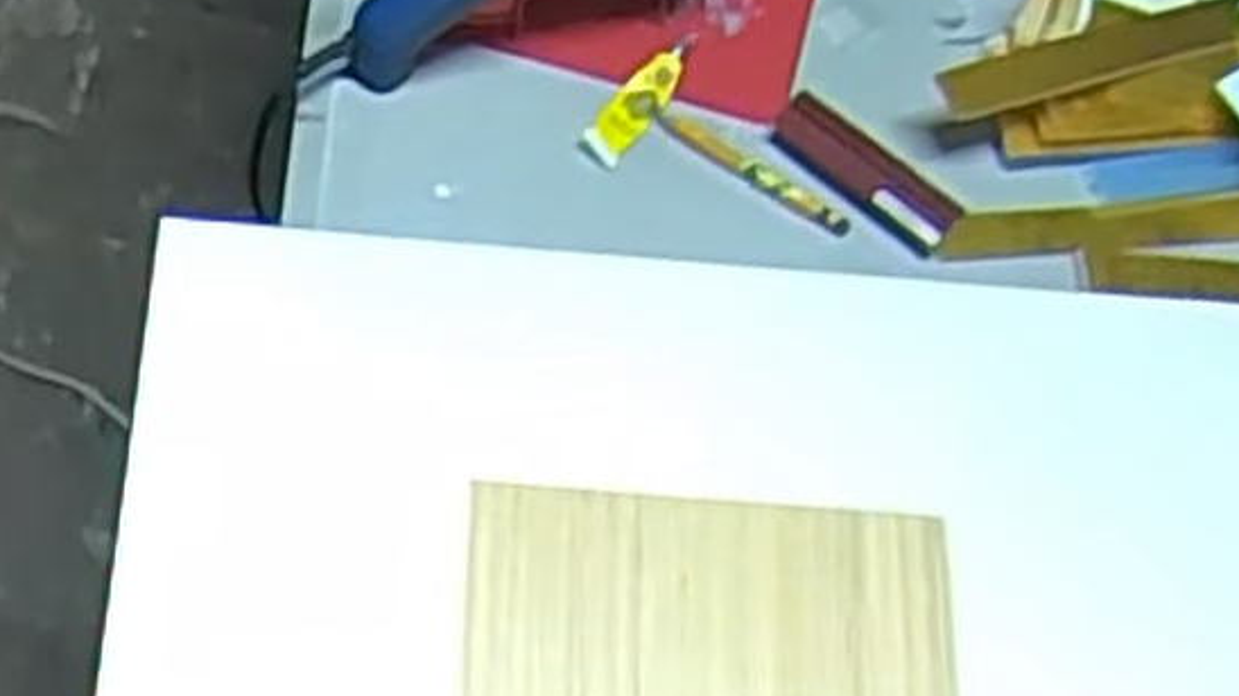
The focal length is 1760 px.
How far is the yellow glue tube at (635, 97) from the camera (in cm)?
81.1
